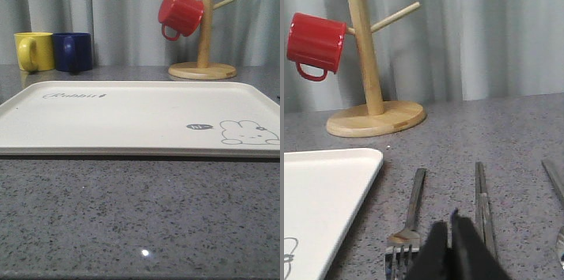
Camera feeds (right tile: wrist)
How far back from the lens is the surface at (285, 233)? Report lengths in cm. About 32.8 cm.
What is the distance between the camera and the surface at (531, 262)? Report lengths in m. About 0.260 m.
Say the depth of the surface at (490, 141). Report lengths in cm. About 47.5 cm.
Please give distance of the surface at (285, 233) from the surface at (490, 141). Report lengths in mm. About 256 mm.
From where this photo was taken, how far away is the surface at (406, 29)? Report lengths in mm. About 639 mm.
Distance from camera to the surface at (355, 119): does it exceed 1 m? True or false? False.
